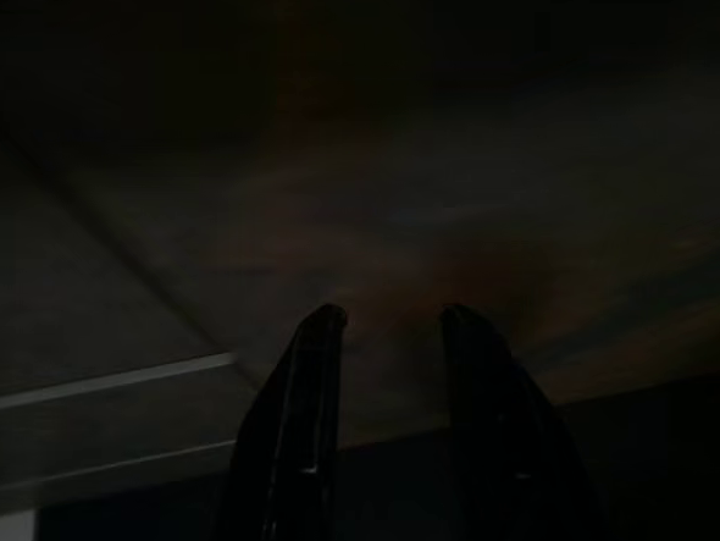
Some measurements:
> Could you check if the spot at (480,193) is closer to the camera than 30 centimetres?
yes
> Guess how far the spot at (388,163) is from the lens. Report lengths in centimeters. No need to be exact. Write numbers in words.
fourteen centimetres
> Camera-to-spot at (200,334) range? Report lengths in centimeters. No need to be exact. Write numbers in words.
twenty-one centimetres
